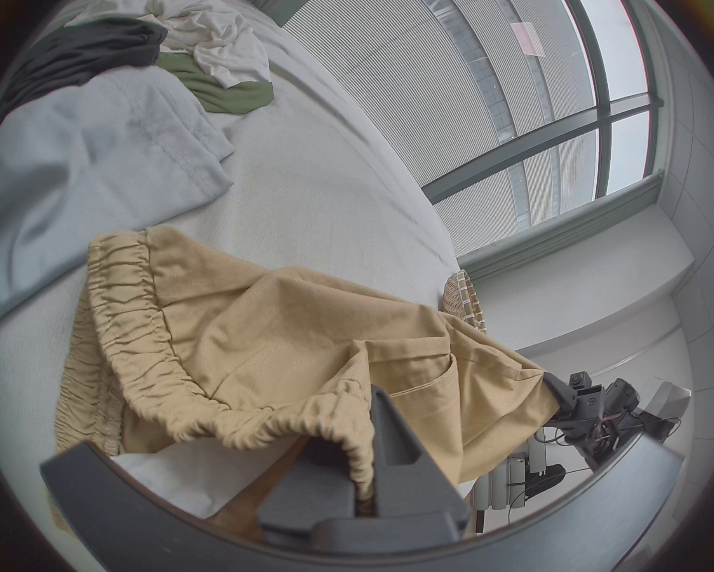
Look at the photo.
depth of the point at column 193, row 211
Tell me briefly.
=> Close to 4.5 inches.
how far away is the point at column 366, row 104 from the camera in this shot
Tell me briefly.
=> It's 33.7 inches away.
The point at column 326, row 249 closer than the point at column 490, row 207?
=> yes
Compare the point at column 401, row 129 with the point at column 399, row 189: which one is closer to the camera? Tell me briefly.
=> The nearer one is the point at column 399, row 189.
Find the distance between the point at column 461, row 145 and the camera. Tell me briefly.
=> The camera is 41.0 inches from the point at column 461, row 145.
